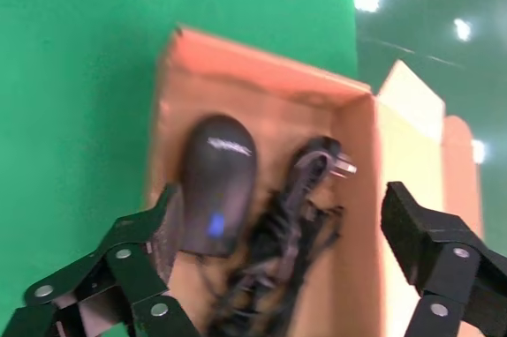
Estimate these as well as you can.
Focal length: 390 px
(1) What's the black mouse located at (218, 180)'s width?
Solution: 5.0 cm
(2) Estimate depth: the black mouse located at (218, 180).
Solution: 25.1 cm
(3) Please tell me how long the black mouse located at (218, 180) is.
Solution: 9.5 cm
